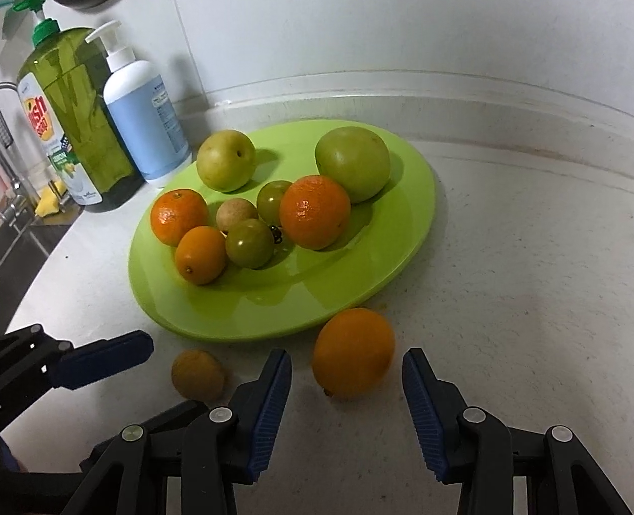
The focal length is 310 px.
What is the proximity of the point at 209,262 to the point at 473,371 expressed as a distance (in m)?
0.147

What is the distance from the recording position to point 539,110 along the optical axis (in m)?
0.194

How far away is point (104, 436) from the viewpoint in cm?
12.8

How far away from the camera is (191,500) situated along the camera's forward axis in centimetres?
4.6

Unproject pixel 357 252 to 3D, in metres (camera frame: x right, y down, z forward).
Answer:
(0.021, -0.003, 0.163)

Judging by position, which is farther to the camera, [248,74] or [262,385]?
[248,74]

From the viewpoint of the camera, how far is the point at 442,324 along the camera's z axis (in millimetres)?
141

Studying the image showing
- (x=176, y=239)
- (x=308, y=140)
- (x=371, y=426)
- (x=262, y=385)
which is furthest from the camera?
(x=308, y=140)

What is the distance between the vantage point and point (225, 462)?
6.3 cm

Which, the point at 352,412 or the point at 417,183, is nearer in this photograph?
the point at 352,412

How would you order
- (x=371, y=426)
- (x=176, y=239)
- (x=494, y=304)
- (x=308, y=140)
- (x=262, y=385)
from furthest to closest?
(x=308, y=140)
(x=176, y=239)
(x=494, y=304)
(x=371, y=426)
(x=262, y=385)

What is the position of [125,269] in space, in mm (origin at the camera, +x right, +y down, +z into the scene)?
(-158, 8, 221)

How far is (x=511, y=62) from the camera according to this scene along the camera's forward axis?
0.184 meters

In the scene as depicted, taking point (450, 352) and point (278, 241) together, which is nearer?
point (450, 352)

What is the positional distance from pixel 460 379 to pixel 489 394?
16mm

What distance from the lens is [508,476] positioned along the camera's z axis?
0.046 metres

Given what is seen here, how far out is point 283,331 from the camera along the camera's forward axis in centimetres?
13.5

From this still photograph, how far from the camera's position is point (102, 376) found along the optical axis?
0.116 m

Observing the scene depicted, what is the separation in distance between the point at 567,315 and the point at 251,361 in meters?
0.171

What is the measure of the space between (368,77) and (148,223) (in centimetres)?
22.3

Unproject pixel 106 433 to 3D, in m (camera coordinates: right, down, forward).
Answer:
(-0.128, 0.100, 0.130)

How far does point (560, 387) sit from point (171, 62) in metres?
0.431

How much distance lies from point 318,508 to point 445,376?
0.081m
